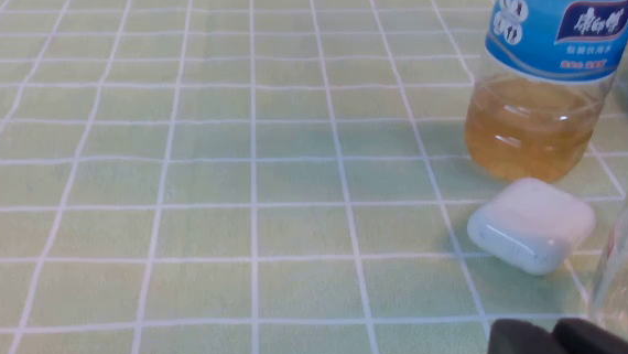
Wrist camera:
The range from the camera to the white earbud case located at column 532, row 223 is 0.30 m.
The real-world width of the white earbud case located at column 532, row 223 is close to 0.04 m.
